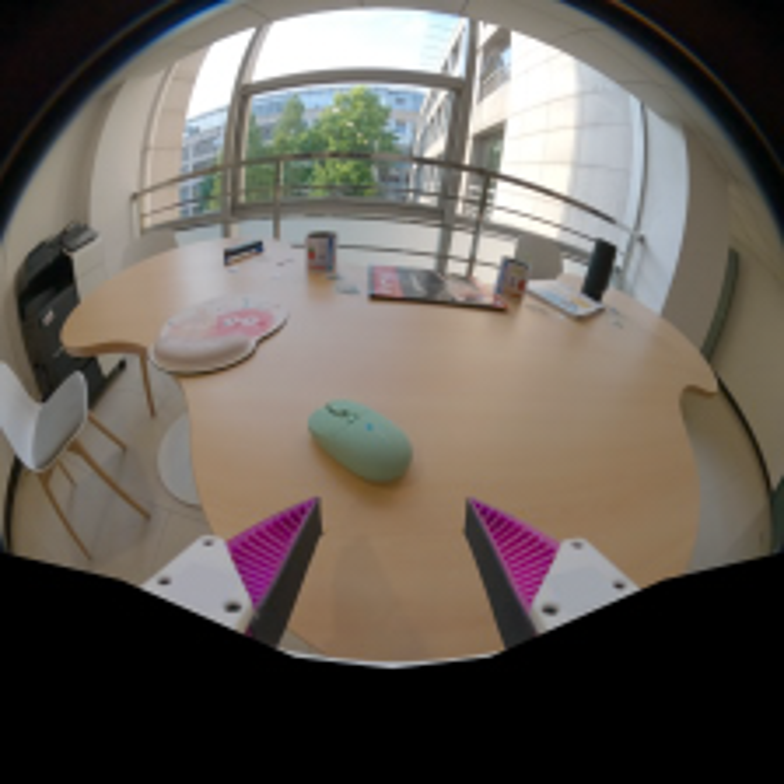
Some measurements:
Prompt: The pale green computer mouse less wide than 20 millimetres?
Response: no

Prompt: Depth reading at the pale green computer mouse? Spell it out.
Response: two hundred forty-seven millimetres

